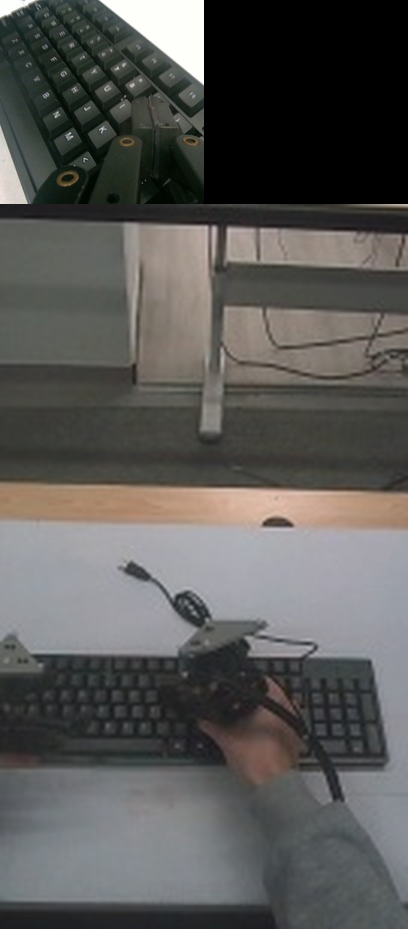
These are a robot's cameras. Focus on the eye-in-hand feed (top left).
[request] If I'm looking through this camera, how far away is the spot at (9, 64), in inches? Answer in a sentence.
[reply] Relative to the camera, the spot at (9, 64) sits at a depth of 6.6 in.
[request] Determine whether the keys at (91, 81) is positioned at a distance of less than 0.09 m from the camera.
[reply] No.
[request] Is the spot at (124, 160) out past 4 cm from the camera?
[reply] Yes.
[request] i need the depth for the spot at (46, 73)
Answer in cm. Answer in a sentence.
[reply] The camera sees the spot at (46, 73) at a depth of 15.2 cm.
